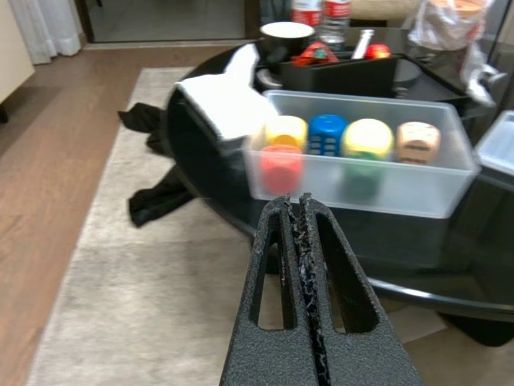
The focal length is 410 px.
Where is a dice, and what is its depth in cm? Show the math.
Pixel: (418, 134)
Opposite edges: (397, 142), (439, 144)
Apparent span = √((439 − 397)² + (144 − 142)²) = 42 px
Real span ≈ 5.4 cm
Depth = focal length × real span ÷ apparent span = 410 × 5.4 ÷ 42 = 52.7 cm
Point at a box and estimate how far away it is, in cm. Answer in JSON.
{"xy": [371, 186], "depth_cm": 46.8}
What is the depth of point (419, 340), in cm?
82.7
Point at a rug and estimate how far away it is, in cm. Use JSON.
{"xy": [133, 348], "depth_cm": 81.5}
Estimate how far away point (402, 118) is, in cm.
56.5
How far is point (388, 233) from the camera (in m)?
0.47
